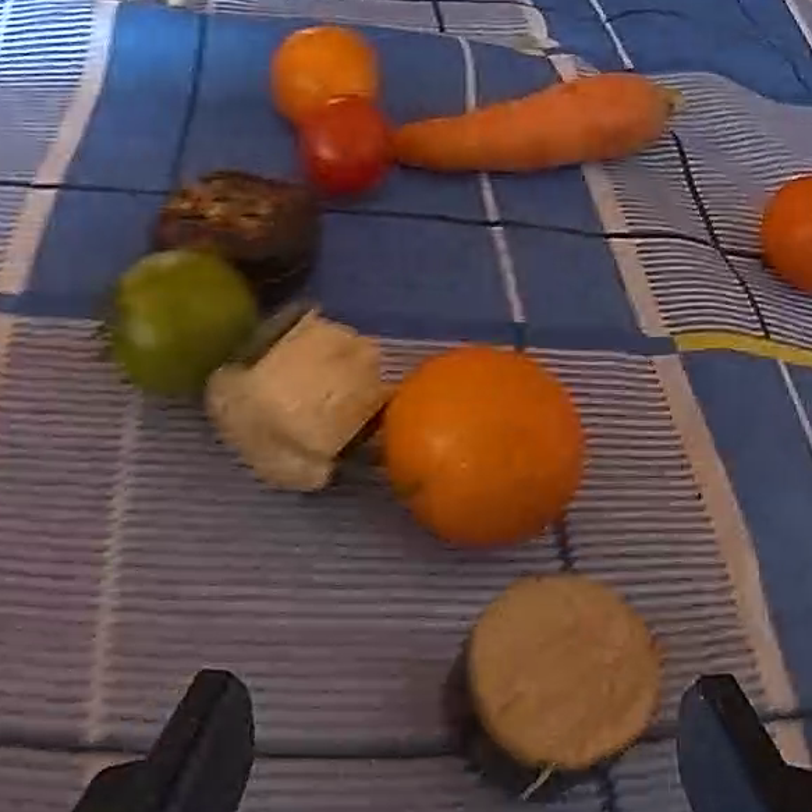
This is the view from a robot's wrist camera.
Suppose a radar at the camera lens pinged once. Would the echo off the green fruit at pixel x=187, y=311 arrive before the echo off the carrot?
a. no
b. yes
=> b
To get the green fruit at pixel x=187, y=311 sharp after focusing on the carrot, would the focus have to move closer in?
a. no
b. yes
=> b
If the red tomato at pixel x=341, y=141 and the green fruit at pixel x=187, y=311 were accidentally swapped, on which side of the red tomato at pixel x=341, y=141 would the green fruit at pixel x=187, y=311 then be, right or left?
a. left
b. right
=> b
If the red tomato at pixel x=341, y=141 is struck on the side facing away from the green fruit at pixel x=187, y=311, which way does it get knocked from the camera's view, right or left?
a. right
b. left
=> b
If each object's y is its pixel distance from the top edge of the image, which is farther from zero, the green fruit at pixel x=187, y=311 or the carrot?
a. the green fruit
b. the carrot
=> a
